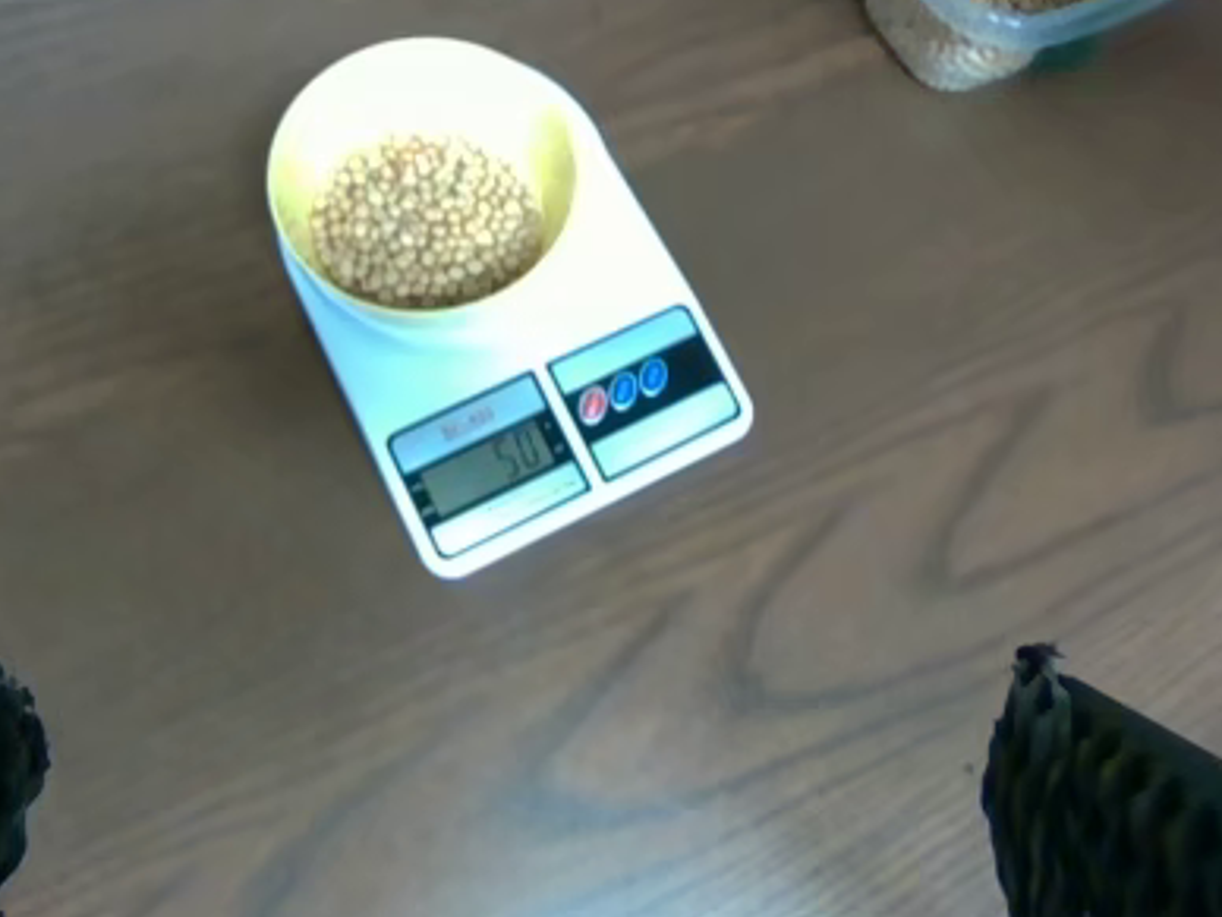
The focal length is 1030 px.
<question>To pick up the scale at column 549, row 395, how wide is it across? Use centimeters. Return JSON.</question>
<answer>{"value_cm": 15.0}</answer>
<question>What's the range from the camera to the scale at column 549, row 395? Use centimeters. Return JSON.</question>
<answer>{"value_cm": 42.4}</answer>
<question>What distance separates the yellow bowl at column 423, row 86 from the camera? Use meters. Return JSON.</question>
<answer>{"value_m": 0.416}</answer>
